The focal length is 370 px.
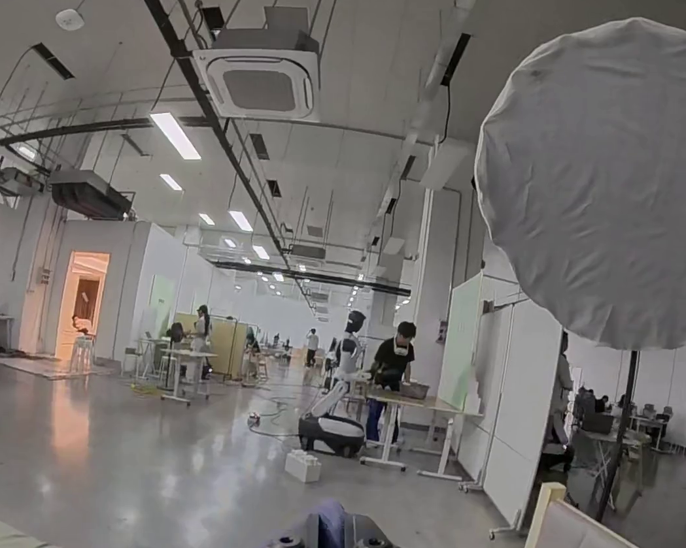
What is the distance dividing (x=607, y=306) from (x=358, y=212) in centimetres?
742.7

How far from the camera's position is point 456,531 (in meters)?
2.046

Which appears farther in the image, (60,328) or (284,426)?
(60,328)

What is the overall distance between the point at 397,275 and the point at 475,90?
12.530 feet

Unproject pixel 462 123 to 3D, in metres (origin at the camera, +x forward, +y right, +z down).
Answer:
(5.410, 1.810, -2.417)

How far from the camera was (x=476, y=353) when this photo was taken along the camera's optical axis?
152.88 inches

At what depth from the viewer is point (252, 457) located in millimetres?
3080

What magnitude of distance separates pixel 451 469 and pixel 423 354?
2.186m

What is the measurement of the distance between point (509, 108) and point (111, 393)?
5.579 metres

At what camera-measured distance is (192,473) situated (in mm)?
2423

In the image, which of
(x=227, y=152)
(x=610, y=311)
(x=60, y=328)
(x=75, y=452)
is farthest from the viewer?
(x=60, y=328)

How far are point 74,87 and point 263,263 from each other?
5.018m

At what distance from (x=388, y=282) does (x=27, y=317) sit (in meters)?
7.238

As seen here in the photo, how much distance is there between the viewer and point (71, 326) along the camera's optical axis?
6.267 meters

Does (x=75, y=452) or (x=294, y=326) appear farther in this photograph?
(x=294, y=326)

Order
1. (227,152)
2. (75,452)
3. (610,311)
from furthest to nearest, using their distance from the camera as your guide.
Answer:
(227,152) → (75,452) → (610,311)

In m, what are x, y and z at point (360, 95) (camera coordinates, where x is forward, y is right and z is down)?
(5.607, 0.285, -2.889)

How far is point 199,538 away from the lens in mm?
1520

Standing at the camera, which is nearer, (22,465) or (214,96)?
(22,465)

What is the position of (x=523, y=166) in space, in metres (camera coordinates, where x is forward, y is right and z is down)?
(0.835, 0.434, -0.281)

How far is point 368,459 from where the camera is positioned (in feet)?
11.285

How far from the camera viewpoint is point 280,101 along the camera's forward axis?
10.709ft

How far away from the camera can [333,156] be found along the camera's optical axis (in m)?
7.075
